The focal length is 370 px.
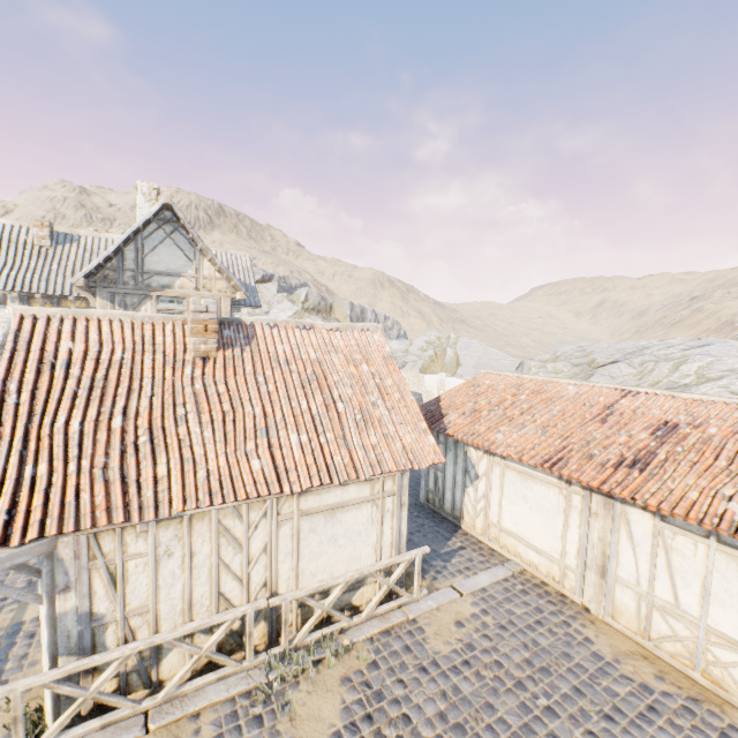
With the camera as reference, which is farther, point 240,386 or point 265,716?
point 240,386

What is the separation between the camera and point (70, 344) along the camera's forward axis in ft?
22.0

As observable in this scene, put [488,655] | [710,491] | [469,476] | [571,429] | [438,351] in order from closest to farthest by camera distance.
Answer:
[710,491]
[488,655]
[571,429]
[469,476]
[438,351]

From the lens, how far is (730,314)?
66188 mm

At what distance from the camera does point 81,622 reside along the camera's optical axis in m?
5.21

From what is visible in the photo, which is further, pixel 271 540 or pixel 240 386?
pixel 240 386

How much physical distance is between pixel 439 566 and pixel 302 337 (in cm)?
670

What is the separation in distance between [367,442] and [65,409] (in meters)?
5.25

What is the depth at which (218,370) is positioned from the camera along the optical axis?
7574 mm

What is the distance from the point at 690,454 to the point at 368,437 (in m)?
6.07

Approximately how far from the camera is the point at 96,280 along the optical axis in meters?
11.8

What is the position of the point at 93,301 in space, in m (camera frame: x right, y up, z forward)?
(-8.76, 2.15, 11.75)

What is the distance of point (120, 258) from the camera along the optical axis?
12.0 meters

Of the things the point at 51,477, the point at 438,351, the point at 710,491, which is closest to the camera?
the point at 51,477

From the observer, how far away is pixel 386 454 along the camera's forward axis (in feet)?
25.5

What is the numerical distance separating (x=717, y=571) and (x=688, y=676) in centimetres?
202

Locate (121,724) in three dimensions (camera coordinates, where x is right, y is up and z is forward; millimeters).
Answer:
(-3545, -5099, 5289)

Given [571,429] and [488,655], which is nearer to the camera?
[488,655]

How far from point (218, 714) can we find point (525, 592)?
256 inches

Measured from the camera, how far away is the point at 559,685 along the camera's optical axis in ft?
20.2

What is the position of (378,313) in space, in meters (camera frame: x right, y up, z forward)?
(1.77, 10.10, 66.62)

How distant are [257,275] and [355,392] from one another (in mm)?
60865

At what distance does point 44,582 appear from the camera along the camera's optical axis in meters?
4.95
